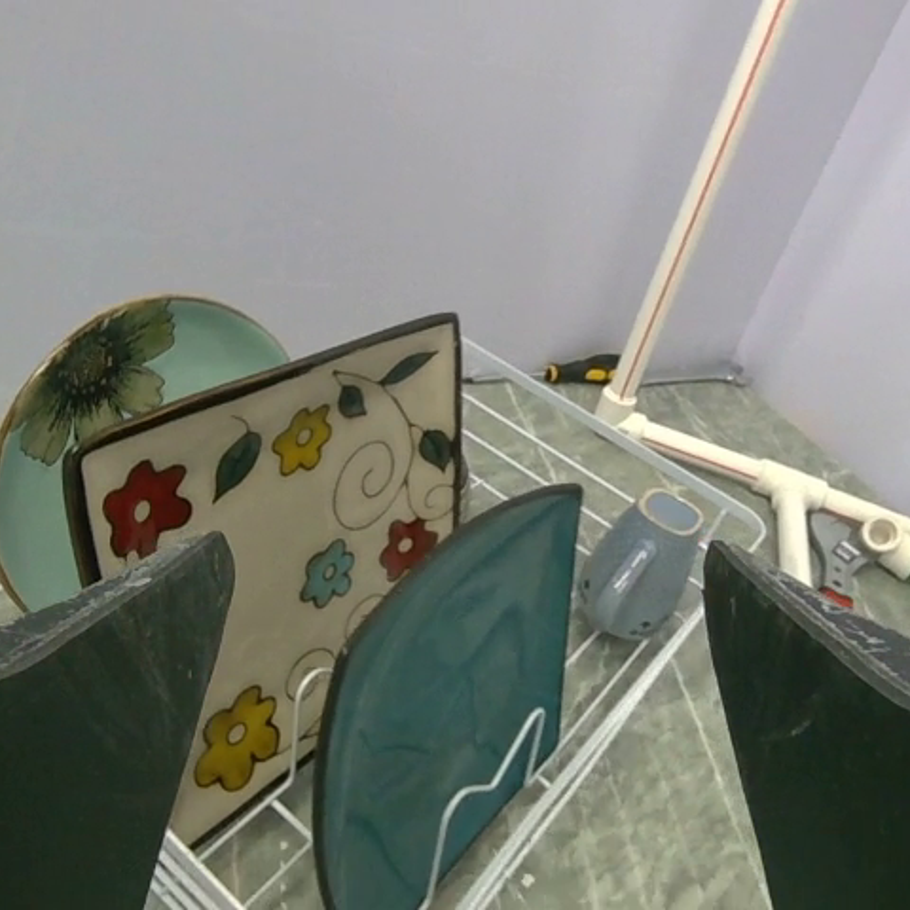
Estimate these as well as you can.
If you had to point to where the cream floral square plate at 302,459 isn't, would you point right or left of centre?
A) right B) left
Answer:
A
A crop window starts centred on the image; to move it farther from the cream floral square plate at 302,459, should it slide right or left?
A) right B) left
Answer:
A
